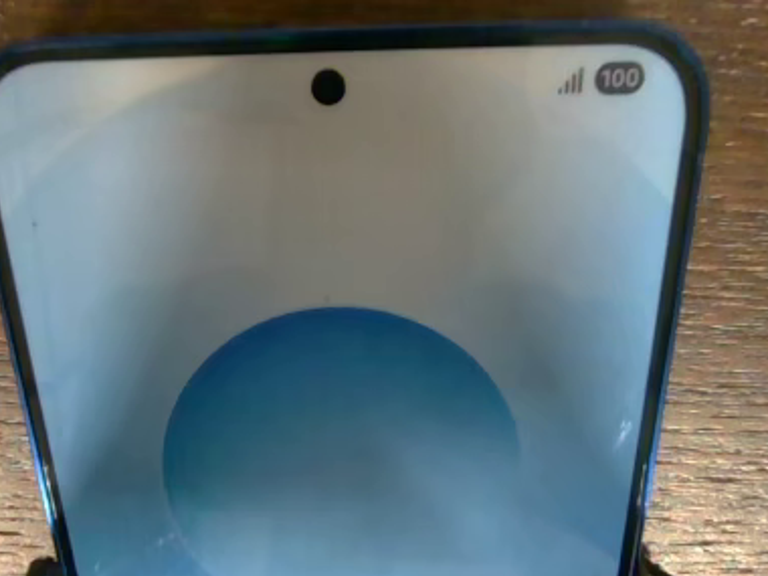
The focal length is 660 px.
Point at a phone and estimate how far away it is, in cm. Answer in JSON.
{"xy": [338, 229], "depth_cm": 6.8}
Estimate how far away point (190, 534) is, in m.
0.082
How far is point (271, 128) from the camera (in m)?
0.065
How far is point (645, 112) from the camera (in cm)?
6.4
